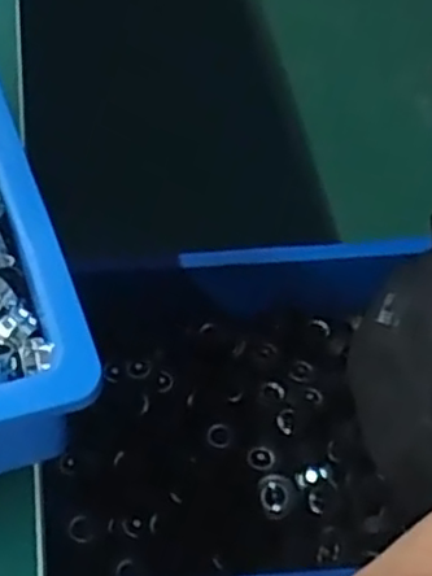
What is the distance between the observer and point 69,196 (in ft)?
4.91

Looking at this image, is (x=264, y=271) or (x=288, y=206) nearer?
(x=264, y=271)

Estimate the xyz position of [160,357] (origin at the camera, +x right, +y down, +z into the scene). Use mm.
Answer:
(-51, 63, 745)

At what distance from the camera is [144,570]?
0.63 meters

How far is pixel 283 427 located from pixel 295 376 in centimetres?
6.0

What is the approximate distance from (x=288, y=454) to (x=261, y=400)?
0.06 metres

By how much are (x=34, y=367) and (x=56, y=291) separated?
0.117 feet

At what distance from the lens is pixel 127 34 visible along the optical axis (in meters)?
1.35

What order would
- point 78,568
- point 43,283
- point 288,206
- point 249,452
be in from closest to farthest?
point 43,283
point 78,568
point 249,452
point 288,206

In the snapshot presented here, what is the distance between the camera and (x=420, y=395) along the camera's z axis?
63.5 cm

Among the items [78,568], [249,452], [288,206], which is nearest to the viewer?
[78,568]

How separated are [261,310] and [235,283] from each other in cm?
4.2

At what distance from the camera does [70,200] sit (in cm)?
149.6

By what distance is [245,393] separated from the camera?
0.74 meters

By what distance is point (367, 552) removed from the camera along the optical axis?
0.63 meters

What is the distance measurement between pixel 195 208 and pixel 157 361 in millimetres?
806

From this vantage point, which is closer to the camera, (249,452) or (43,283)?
(43,283)

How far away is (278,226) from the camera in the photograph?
60.32 inches

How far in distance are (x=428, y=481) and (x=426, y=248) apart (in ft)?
0.72

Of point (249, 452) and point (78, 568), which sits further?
point (249, 452)

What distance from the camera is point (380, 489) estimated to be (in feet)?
2.18

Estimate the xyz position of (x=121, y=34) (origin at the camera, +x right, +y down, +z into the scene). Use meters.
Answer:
(-0.154, -0.407, 1.353)

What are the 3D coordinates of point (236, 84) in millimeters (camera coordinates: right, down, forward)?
(32, -345, 1452)
